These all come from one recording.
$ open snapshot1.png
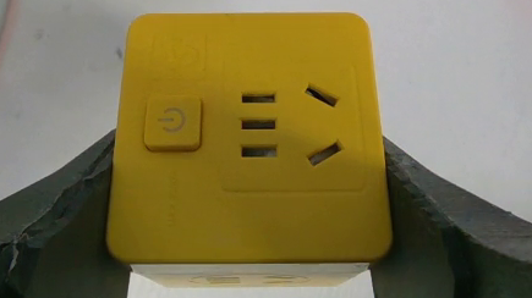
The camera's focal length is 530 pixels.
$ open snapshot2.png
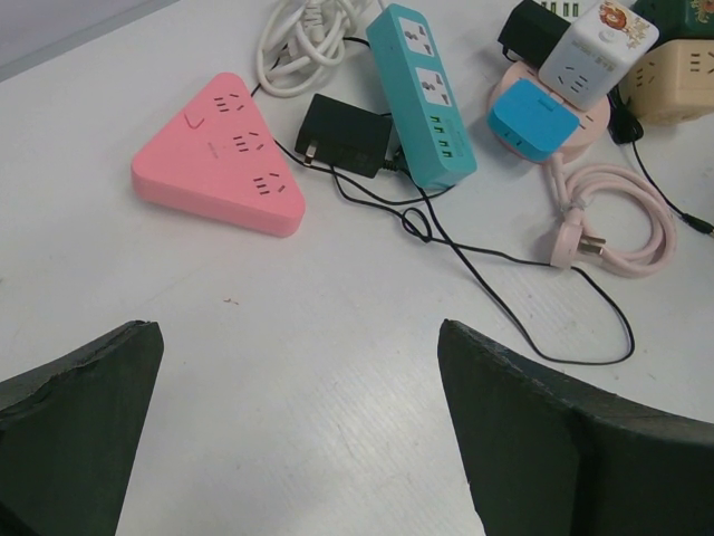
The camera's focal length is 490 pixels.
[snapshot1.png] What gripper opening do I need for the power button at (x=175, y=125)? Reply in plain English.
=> The power button at (x=175, y=125) is roughly 0.012 metres across.
